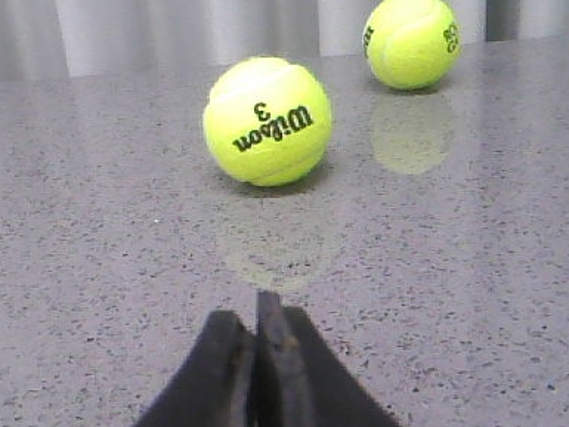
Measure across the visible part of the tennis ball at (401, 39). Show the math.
Real size ≈ 6.6 cm
Opposite edges: (362, 39), (458, 39)
Size in the image = 458 − 362 = 96 px
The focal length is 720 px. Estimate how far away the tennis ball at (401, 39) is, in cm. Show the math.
Depth = focal length × real size ÷ size in the image = 720 × 6.6 ÷ 96 = 49.5 cm
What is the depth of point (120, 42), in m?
0.674
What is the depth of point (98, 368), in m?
0.260
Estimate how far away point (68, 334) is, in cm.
28.3
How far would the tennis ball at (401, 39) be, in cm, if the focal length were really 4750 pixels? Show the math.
Depth = focal length × real size ÷ size in the image = 4750 × 6.6 ÷ 96 = 326.6 cm
